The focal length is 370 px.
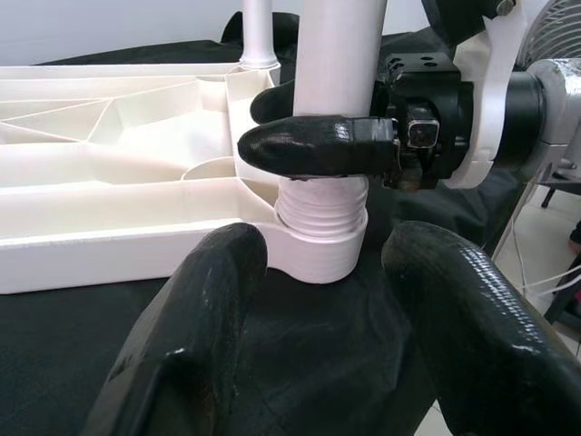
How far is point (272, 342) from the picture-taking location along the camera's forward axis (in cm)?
18.7

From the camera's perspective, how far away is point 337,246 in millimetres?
205

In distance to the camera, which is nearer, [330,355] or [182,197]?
[330,355]

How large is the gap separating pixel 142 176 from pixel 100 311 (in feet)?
0.31

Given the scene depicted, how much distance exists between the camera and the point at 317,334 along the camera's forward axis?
0.19 m

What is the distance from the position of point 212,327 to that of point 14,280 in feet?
0.62

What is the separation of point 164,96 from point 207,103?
0.142 ft

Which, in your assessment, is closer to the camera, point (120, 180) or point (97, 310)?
point (97, 310)

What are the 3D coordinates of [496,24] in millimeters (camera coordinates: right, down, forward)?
(74, -73, 136)

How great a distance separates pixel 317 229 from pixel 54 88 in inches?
13.05

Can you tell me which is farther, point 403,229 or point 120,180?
point 120,180

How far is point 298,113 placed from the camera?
0.18 m

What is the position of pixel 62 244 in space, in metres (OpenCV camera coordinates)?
(-0.122, 0.013, 0.191)

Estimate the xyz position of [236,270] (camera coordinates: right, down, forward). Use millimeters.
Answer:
(-13, 11, 78)

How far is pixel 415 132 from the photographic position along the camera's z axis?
157 mm

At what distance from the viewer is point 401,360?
0.19 meters

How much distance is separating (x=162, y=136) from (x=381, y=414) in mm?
278

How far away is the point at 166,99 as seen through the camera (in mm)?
364

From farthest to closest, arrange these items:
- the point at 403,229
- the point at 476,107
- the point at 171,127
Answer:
the point at 171,127
the point at 476,107
the point at 403,229

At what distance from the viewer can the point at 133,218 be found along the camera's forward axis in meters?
0.22

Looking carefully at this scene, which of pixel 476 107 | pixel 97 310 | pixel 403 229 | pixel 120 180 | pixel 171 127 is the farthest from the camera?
pixel 171 127

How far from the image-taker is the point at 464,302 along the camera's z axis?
65mm

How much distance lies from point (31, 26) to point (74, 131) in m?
0.30
